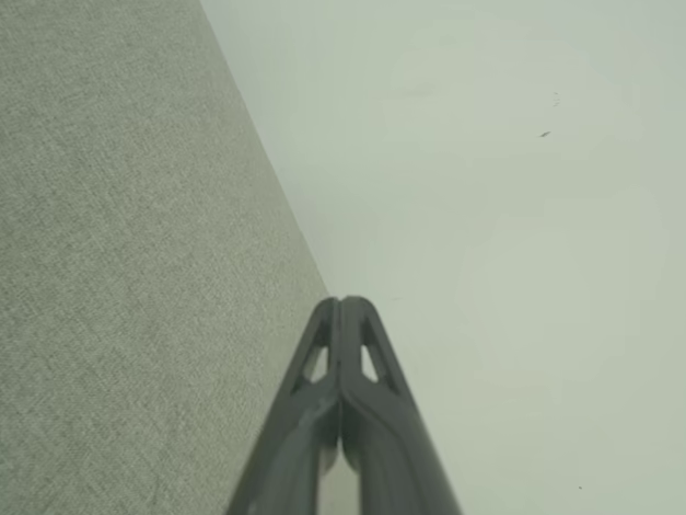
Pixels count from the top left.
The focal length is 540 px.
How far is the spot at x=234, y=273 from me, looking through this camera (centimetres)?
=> 27.5 centimetres
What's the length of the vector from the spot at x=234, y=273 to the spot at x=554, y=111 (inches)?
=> 15.5 inches
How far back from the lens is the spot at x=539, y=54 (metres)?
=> 0.500 metres
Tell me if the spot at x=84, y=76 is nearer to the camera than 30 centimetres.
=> Yes
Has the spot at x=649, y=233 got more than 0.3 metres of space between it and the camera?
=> Yes
